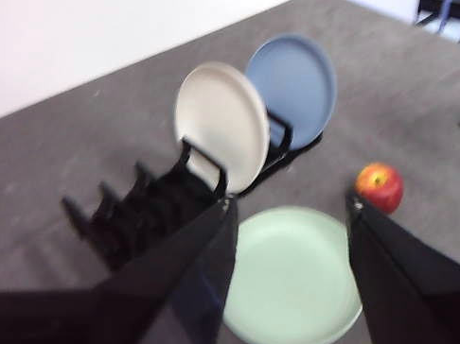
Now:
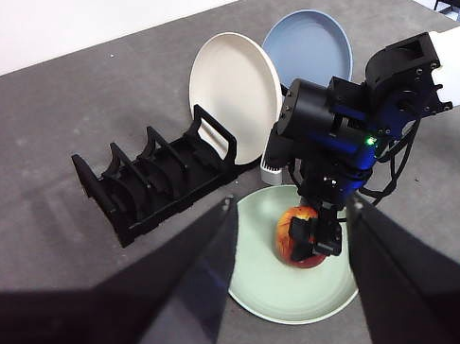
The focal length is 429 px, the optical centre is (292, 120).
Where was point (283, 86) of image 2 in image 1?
[269, 111]
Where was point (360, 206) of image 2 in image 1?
on the gripper
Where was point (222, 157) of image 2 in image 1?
[214, 187]
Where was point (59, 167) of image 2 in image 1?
[49, 211]
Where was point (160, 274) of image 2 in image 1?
on the gripper
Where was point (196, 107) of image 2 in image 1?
[183, 139]
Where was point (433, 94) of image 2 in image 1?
moved
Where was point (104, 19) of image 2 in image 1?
[87, 58]
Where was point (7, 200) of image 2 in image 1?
out of view
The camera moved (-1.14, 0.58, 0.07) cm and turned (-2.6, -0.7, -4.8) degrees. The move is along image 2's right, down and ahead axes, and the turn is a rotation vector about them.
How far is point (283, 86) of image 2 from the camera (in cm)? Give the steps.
In image 1: (269, 111)
Lens distortion: small
With the camera's turn undone = (269, 111) rotated by (2.6, 0.7, 4.8) degrees = (276, 90)
Shift in x = 276 - 283 = -7 px, too small to triangulate
Estimated depth ≈ 73.3 cm
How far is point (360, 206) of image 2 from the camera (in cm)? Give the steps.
In image 1: it moves with the camera, so can't triangulate
Estimated depth ≈ 11.8 cm
